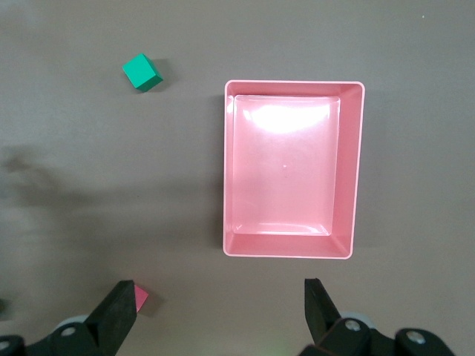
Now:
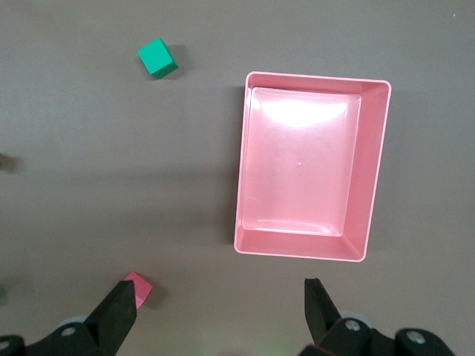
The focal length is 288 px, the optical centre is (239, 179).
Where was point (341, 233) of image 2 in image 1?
[329, 233]
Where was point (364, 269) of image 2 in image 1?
[355, 267]
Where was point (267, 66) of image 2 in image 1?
[247, 74]
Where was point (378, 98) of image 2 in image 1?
[353, 99]
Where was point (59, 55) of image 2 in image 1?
[48, 75]
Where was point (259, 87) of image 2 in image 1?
[240, 94]
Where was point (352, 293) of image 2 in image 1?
[345, 291]
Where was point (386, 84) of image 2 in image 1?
[359, 85]
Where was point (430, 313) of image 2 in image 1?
[424, 308]
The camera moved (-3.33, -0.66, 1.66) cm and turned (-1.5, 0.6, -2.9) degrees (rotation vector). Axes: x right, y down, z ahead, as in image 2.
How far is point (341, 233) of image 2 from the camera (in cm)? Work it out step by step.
Same point in image 1: (329, 233)
Lens distortion: small
Corrected for the turn = (329, 233) rotated by (1.5, -0.6, 2.9) degrees = (323, 229)
Shift in x = 323 - 341 = -18 px
Pixels from centre = 323 - 239 = 84 px
Depth = (focal length × move right - pixels from centre × move ahead) / shift = (288 × (-3.33) - 84 × 1.66) / (-18) = (-959.04 - 139.44) / (-18) = -1098.48 / (-18) = 61.0 cm
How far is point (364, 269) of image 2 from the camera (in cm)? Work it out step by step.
Same point in image 1: (355, 267)
Lens distortion: small
Corrected for the turn = (355, 267) rotated by (1.5, -0.6, 2.9) degrees = (346, 264)
Shift in x = 346 - 364 = -18 px
Pixels from centre = 346 - 239 = 107 px
Depth = (focal length × move right - pixels from centre × move ahead) / shift = (288 × (-3.33) - 107 × 1.66) / (-18) = (-959.04 - 177.62) / (-18) = -1136.66 / (-18) = 63.1 cm
